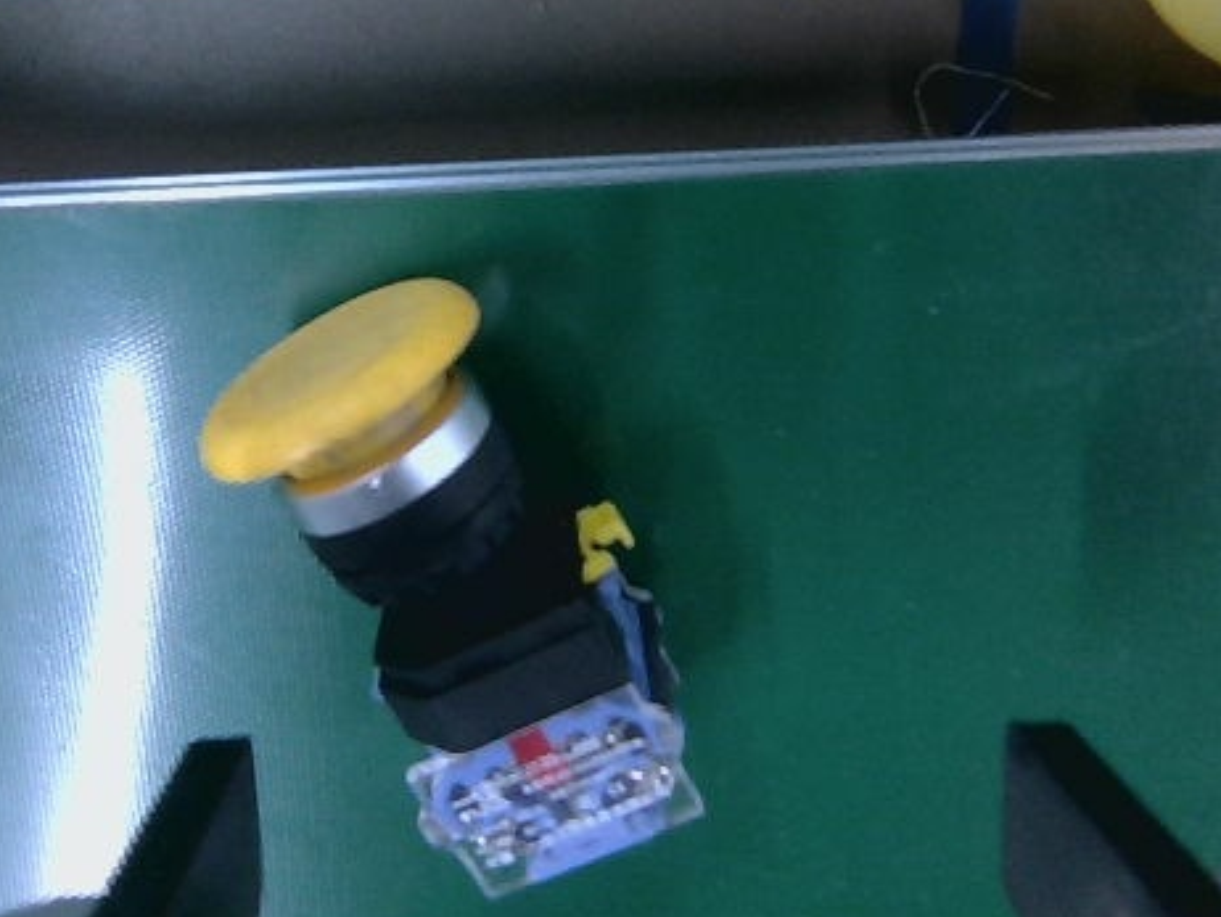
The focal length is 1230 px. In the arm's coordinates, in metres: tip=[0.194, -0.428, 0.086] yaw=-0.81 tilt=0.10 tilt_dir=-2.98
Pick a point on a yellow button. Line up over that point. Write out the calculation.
Yellow button: at (358, 373)
Spot straight below the gripper: (621, 737)
Error right in the image ≈ -0.032 m
Error up in the image ≈ 0.052 m
Image right, in the arm's axes = (cos(yaw), sin(yaw)) = (cos(-0.81), sin(-0.81)) = (0.689, -0.724)
Image up, in the arm's axes = (-sin(yaw), cos(yaw)) = (0.724, 0.689)
Move = error right · image right + error up · image up = -0.032 · (0.689, -0.724) + 0.052 · (0.724, 0.689) = (0.016, 0.059) m
New position = tip + move = (0.194, -0.428) + (0.016, 0.059) = (0.210, -0.369) m
Distance to move = √(0.016² + 0.059²) = 0.061 m
Lined up before the move (within 0.02 m)? 0.061 ≥ 0.02, so no
